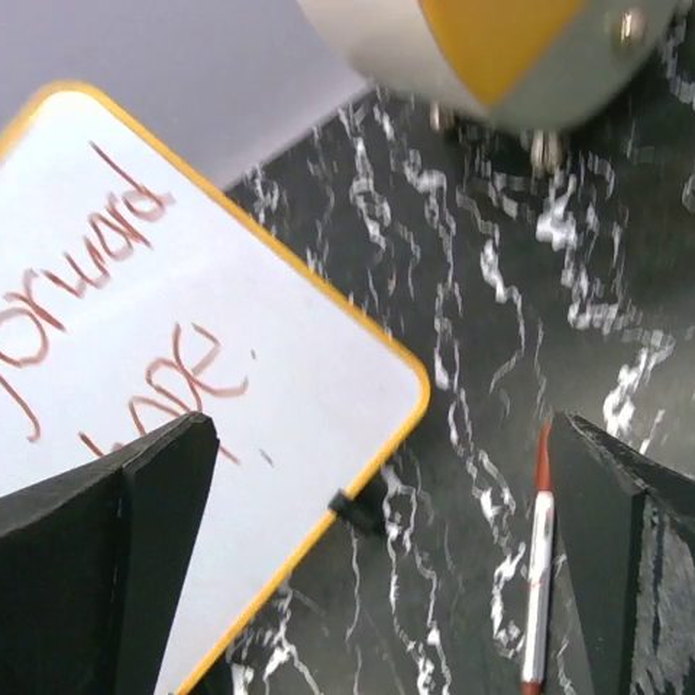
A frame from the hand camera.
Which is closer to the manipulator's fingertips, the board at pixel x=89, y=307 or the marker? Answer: the marker
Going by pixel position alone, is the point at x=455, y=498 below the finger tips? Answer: yes
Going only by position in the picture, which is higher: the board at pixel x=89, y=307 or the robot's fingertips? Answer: the board at pixel x=89, y=307
